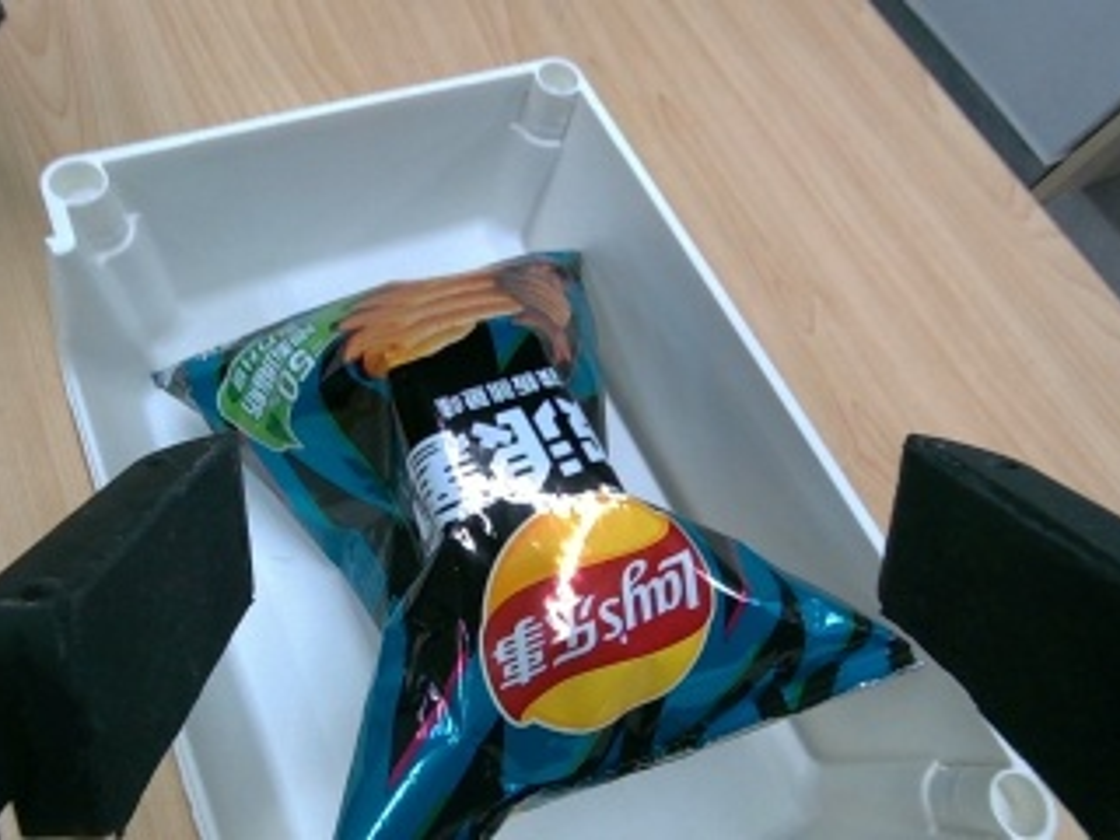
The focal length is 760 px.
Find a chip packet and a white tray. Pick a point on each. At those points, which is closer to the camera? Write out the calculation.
Chip packet: at (600, 638), depth ≈ 17.2 cm
White tray: at (236, 222), depth ≈ 28.0 cm
Compare the depths: 17.2 < 28.0
Answer: chip packet
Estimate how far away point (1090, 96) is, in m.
1.164
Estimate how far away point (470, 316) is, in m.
0.214
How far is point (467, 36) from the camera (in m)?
0.393
